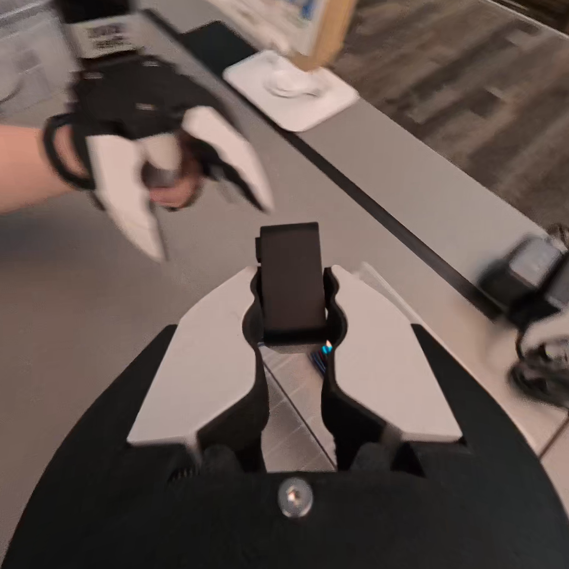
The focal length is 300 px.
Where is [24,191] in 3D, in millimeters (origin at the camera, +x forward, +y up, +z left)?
(333, 98, 273)

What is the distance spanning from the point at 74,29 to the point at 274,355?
1.066ft

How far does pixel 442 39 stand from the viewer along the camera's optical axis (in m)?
1.84

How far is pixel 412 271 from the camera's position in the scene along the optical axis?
0.41 m

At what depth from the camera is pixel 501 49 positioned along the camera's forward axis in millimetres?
1782

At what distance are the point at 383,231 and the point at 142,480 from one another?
0.44 metres

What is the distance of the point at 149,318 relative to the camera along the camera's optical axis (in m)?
0.40

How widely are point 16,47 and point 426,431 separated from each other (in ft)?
3.14

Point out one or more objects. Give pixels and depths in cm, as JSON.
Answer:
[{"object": "black USB hub", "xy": [290, 286], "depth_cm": 11.4}]

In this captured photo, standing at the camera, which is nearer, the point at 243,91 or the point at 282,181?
the point at 282,181

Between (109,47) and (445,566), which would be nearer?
(445,566)

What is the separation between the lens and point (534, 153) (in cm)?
142.2

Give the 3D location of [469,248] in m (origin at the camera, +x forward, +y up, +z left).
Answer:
(0.424, 0.052, -0.270)

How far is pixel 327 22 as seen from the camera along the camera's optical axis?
35.7 cm

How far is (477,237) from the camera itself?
430mm

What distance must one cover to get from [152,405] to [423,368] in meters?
0.07

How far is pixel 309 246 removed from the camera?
117 millimetres

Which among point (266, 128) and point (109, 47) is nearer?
point (109, 47)
